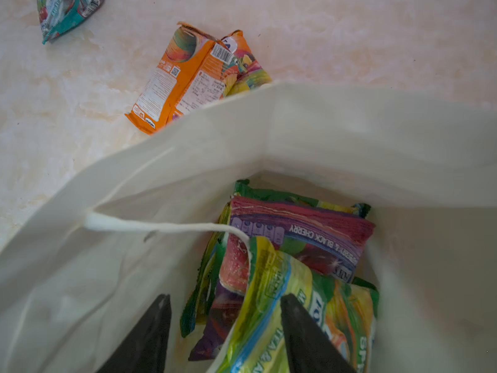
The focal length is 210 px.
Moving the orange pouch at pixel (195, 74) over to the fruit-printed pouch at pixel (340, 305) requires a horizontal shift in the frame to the right.
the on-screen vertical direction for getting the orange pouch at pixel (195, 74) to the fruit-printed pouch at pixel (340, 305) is down
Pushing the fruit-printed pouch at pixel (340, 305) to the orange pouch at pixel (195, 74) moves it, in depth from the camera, farther
